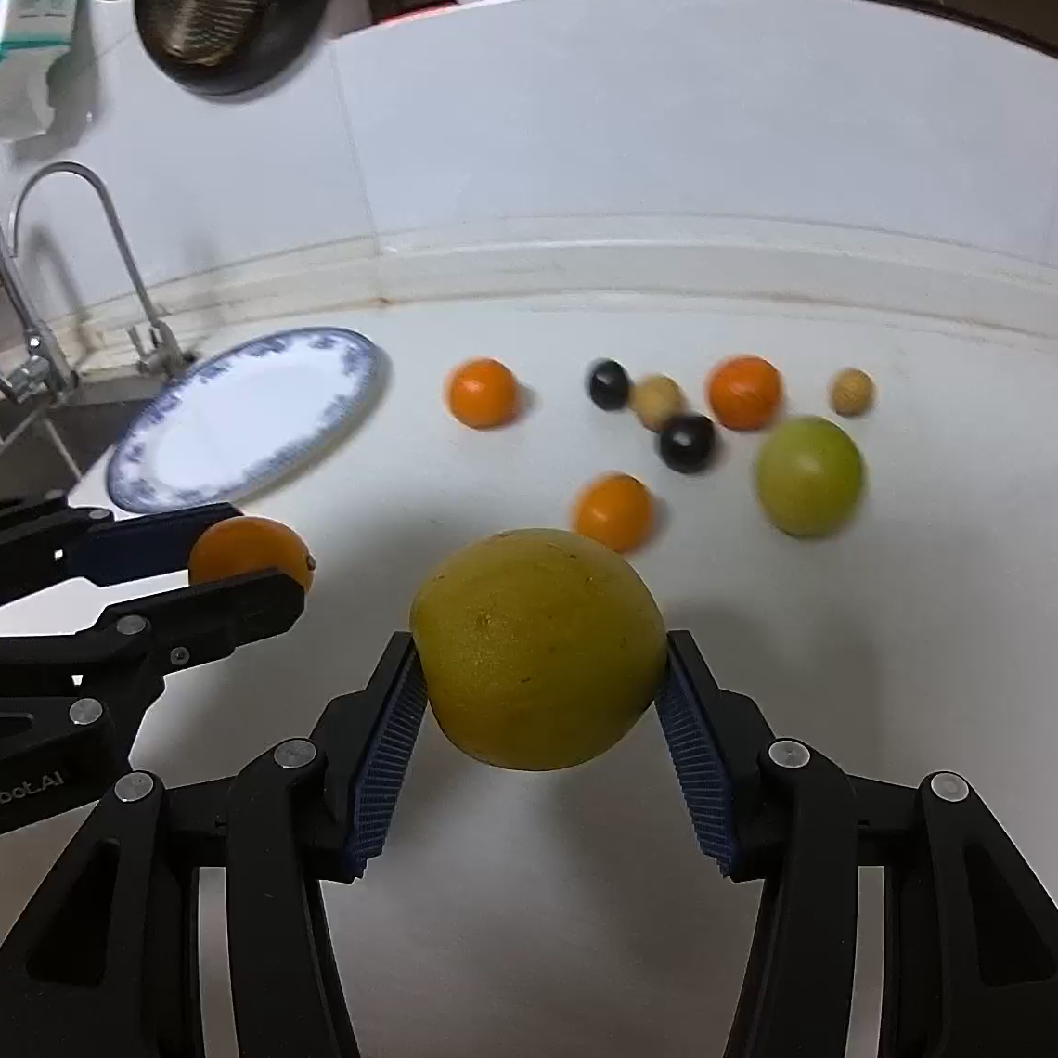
A gripper closing on the large yellow fruit needs an opening of about 0.044 meters.
Given the orange and the plate, the farther one from the lens is the plate.
